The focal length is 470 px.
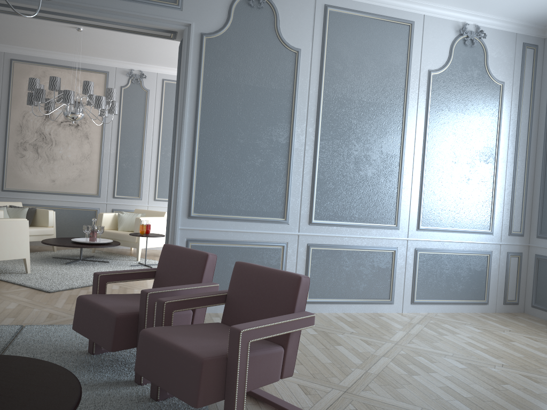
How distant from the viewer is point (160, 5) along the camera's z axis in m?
3.58

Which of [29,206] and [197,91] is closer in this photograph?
[197,91]

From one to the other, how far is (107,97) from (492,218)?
4310 mm

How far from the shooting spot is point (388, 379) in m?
2.62

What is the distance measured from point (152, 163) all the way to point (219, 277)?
12.5 ft

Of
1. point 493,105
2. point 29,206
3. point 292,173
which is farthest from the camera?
point 29,206

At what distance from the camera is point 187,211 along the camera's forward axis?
3678 mm

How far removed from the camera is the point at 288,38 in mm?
3865

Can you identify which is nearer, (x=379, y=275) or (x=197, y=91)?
(x=197, y=91)

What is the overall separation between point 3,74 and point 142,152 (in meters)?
2.13

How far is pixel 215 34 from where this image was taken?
145 inches

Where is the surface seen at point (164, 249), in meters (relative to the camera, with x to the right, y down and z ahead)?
(-0.66, 0.32, 2.88)

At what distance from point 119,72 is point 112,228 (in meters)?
2.32

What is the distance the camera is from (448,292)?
14.3 feet

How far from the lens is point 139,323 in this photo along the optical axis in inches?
90.9

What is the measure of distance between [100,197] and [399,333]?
195 inches

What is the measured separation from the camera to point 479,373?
111 inches

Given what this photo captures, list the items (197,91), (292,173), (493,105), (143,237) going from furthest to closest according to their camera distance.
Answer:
(143,237) > (493,105) > (292,173) > (197,91)

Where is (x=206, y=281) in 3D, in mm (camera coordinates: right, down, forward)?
(-366, 467, 2607)

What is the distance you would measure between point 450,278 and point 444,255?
22 centimetres

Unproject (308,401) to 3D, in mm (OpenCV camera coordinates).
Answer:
(167, 980, 2264)

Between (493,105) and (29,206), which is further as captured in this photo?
(29,206)

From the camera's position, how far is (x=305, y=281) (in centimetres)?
212
